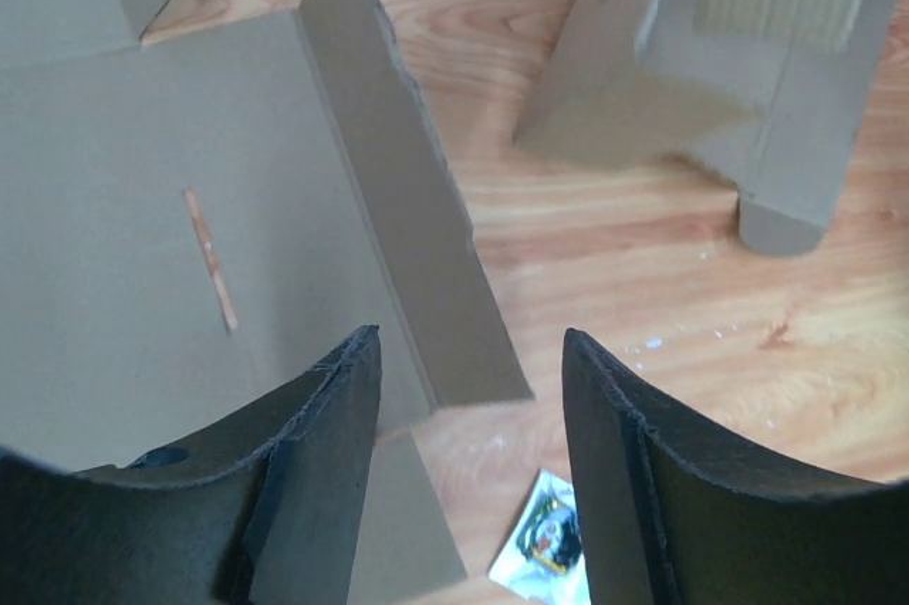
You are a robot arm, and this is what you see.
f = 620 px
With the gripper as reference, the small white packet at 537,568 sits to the right.
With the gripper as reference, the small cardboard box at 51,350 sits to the left.
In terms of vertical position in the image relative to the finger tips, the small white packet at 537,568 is further down.
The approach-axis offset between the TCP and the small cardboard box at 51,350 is 3.6 centimetres.
